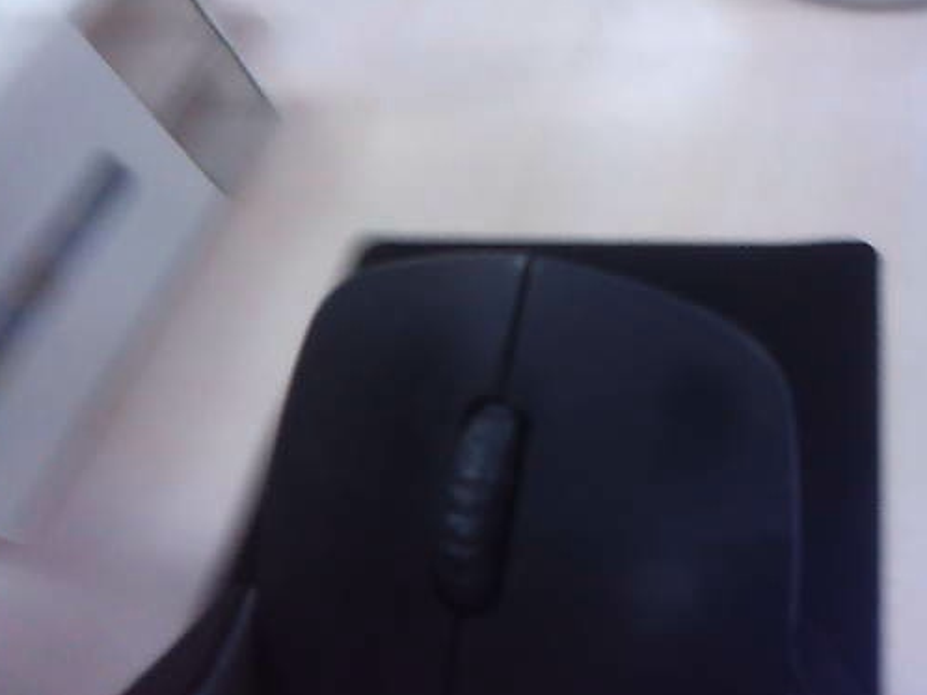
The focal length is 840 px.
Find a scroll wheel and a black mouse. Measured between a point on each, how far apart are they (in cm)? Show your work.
Scroll wheel: at (481, 485), depth ≈ 7.3 cm
Black mouse: at (529, 504), depth ≈ 7.4 cm
Offset in the image plane ≈ 0.5 cm
Depth offset = 7.4 - 7.3 = 0.1 cm
Distance = √(offset in the image plane² + depth offset²) = √(0.5² + 0.1²) = 0.5 cm
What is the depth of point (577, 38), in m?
0.416
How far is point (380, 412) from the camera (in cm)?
8.1
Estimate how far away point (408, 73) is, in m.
0.430
